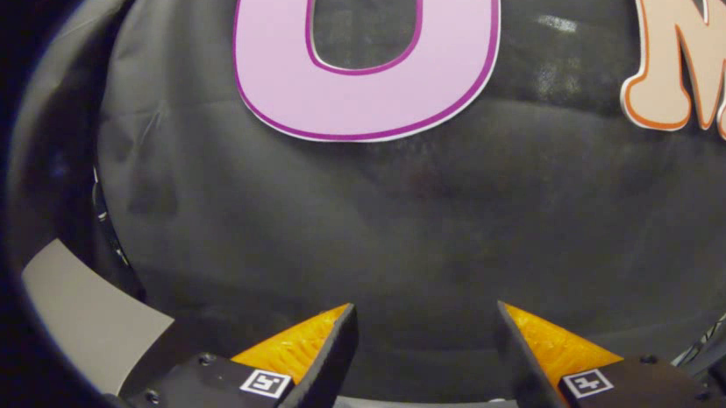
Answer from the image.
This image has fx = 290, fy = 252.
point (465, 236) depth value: 24 centimetres
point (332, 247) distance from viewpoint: 27 centimetres
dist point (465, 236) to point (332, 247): 12 centimetres
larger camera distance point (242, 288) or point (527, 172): point (242, 288)
